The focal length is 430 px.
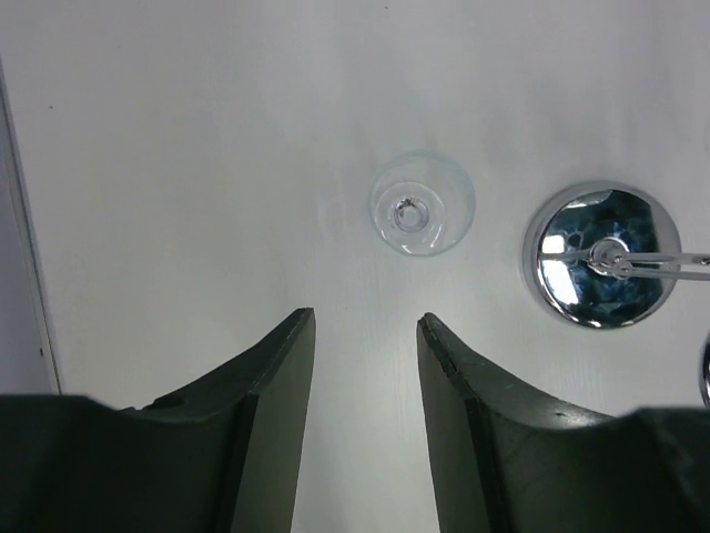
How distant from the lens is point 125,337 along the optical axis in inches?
18.64

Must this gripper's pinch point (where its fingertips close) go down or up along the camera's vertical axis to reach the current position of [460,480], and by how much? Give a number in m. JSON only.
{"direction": "down", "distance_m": 0.022}

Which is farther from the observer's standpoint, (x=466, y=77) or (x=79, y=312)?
(x=79, y=312)

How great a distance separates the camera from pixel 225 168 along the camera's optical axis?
45.3cm

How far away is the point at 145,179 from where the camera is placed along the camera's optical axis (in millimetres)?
461

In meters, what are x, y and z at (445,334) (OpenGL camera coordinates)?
(0.023, -0.018, -0.117)

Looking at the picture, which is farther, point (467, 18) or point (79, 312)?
point (79, 312)

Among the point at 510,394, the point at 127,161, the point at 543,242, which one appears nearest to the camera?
the point at 510,394

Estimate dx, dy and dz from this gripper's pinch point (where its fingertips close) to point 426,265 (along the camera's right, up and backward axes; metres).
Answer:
(0.066, 0.020, -0.295)

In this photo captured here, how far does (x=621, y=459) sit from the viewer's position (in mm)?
37

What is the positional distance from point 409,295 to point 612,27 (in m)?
0.329

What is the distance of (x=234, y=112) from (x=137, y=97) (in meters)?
0.109

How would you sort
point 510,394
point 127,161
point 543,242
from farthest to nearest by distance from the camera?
point 127,161 > point 543,242 > point 510,394

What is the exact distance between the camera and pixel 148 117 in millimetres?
457

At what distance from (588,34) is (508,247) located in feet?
0.724

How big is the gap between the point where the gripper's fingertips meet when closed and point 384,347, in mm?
310

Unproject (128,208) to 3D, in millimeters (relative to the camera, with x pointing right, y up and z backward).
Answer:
(-251, 64, -464)

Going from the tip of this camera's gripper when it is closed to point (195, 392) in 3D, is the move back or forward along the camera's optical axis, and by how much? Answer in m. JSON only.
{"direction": "back", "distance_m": 0.068}

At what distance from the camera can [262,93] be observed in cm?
44.6

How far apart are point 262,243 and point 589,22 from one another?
1.289ft

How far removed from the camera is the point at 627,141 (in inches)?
16.66

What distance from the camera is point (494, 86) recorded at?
1.408ft

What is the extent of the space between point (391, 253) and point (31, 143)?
41.0 centimetres

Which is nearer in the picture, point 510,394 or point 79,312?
point 510,394

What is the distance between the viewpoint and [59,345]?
48.1cm

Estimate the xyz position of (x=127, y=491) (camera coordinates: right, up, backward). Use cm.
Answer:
(-2.4, -2.3, -4.4)

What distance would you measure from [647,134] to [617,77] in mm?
64
